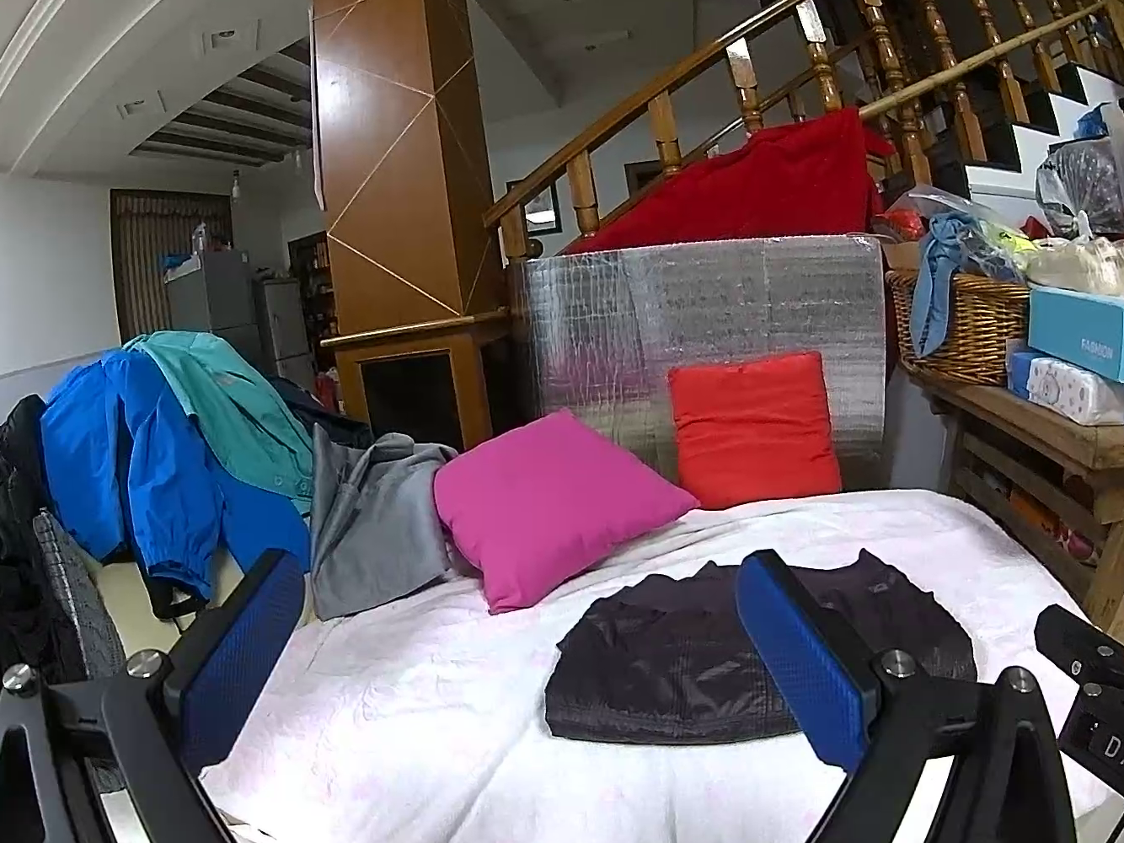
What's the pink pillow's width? 35.6 cm
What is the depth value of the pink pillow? 85.5 cm
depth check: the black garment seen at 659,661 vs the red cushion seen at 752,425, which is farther The red cushion
